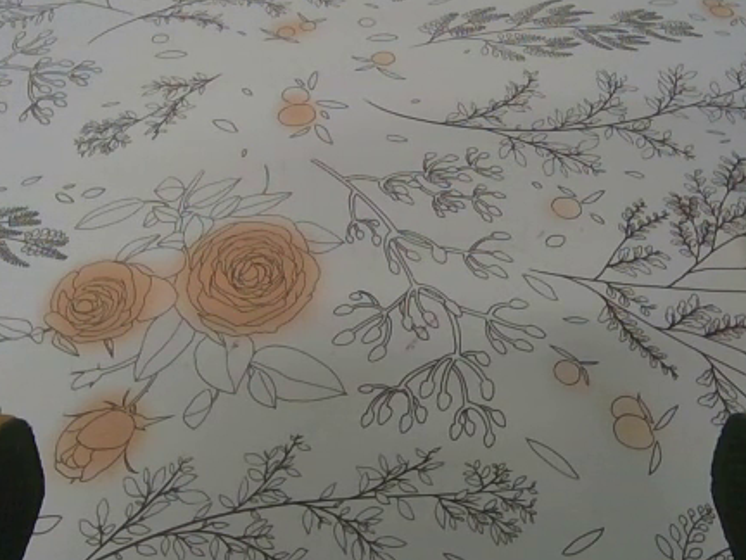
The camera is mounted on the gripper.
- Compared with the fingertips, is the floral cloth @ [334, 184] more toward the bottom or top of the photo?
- top
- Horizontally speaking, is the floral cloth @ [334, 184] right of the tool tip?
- no
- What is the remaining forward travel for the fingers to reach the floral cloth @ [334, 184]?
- 126mm
